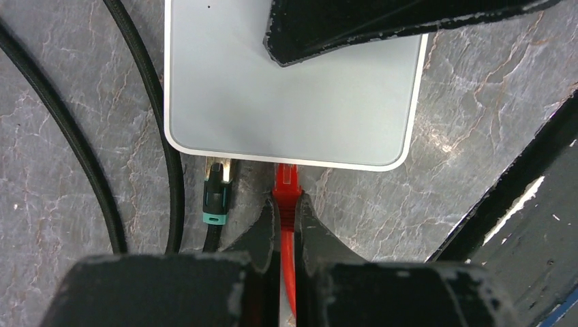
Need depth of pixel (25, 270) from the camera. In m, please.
Approx. 0.162 m.
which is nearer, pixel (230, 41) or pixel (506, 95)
Pixel (230, 41).
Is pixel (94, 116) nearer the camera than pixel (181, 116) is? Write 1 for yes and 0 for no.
0
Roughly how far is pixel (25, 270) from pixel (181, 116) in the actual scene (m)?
Approx. 0.134 m.
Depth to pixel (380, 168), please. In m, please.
Approx. 0.128 m.
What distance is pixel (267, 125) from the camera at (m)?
Approx. 0.124 m.
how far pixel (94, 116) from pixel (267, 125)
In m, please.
Approx. 0.090 m.
